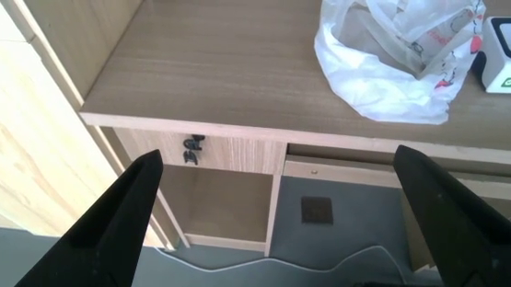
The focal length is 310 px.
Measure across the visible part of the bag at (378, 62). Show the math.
Real span ≈ 22.6 cm
Edges: (319, 62), (471, 62)
Span in pixels = 471 − 319 = 152 px
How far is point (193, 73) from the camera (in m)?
0.503
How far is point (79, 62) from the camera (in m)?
0.455
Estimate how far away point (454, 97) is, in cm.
48.1
